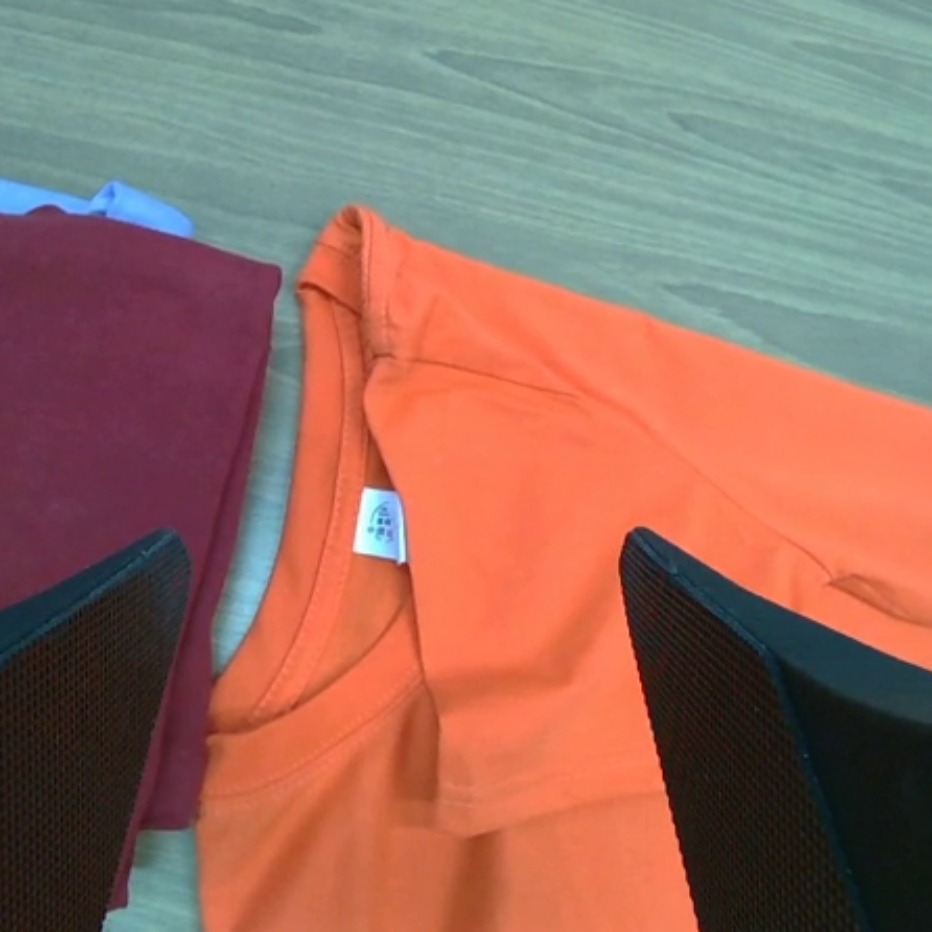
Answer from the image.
The white label at pixel [379, 536] sits 16.3 cm from the gripper's fingertips.
From the fingertips, the distance to the orange shirt at pixel [435, 770] comes to 16.5 cm.
